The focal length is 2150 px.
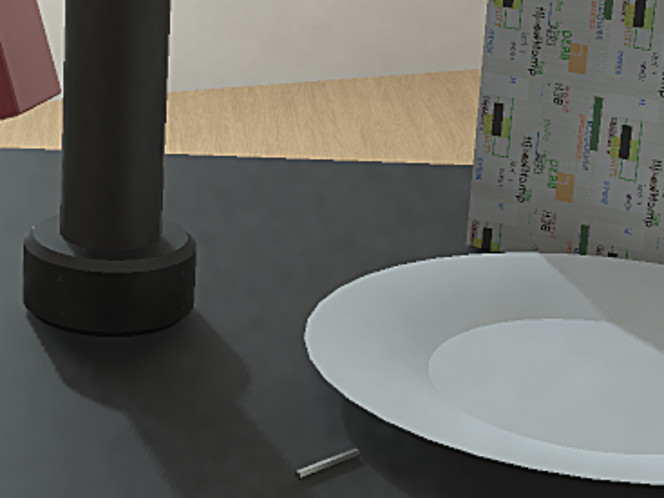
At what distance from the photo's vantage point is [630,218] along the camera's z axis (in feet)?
3.346

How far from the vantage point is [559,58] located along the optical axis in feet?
3.322

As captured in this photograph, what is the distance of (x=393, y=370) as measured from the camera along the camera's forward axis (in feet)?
2.885

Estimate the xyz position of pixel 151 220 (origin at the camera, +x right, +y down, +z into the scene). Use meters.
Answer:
(-0.078, -0.012, 0.923)

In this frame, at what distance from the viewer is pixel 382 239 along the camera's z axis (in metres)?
1.061

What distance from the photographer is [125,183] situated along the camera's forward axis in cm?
90.8

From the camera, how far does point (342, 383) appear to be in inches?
33.32

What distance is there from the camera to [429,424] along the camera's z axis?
819mm

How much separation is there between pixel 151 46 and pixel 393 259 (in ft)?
0.648

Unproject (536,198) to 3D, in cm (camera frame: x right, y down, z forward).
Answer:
(9.8, -2.4, 103.7)

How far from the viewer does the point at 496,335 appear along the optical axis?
0.938 m

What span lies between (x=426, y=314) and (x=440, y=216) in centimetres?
16.6

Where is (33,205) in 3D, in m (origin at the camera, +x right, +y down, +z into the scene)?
(-0.151, -0.022, 1.077)

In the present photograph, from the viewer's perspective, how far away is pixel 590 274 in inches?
39.10
